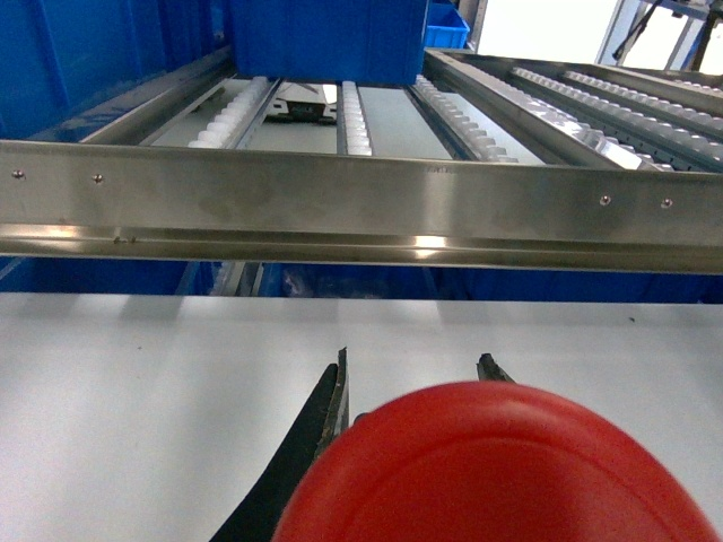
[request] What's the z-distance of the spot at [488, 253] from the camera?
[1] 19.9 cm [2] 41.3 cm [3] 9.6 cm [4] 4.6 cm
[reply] [2]
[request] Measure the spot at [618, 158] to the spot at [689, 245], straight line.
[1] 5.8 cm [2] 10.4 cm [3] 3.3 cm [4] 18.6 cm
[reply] [2]
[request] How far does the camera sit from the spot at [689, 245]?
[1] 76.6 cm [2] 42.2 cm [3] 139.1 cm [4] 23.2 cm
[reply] [2]
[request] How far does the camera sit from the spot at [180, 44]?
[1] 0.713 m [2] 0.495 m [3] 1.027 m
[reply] [1]
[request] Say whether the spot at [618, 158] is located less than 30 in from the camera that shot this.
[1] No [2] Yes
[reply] [2]
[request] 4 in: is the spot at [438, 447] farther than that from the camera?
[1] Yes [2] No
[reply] [2]
